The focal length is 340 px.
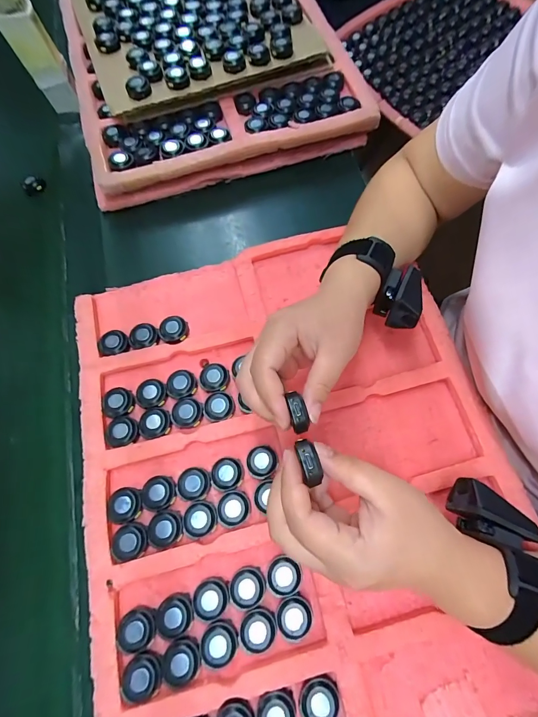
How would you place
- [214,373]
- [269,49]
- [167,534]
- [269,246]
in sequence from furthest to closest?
[269,49] > [269,246] > [214,373] > [167,534]

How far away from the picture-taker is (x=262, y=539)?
0.975ft

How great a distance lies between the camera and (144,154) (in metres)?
0.45

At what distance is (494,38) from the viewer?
664 millimetres

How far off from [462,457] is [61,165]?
63.5 centimetres

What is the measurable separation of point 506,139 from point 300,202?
11.69 inches

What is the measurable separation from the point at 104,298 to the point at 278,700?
409 mm

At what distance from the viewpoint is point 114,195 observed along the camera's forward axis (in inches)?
18.04

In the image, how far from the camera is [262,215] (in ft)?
1.59

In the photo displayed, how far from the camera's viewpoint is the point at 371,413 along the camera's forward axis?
1.106ft

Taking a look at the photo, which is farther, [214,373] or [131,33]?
[131,33]

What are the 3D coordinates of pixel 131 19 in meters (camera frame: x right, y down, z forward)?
(-0.191, -0.478, 0.504)

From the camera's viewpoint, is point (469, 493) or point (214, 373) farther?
point (214, 373)

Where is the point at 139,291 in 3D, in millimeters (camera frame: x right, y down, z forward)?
(-148, -78, 415)

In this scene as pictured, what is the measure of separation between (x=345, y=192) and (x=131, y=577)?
0.53m

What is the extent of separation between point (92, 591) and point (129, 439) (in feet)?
0.40

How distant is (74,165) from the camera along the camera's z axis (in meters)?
0.51

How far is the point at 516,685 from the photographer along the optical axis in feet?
0.82

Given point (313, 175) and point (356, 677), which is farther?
point (313, 175)

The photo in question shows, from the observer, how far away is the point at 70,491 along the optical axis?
368mm

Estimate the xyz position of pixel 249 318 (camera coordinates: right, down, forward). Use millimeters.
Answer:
(-20, -44, 377)

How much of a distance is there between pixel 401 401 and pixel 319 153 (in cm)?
36.3

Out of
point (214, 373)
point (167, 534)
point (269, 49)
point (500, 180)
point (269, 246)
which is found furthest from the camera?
point (269, 49)
